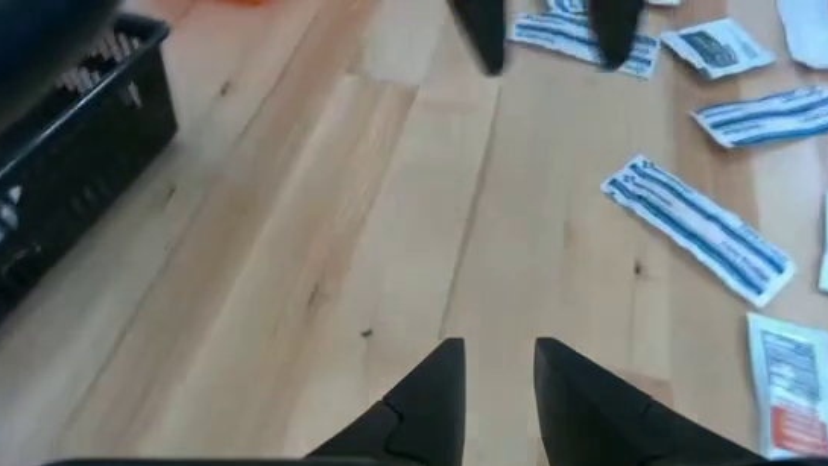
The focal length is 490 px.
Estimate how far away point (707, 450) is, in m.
0.06
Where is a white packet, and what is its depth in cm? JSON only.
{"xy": [752, 266], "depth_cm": 21.7}
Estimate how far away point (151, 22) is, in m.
0.21
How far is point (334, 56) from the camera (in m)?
0.29
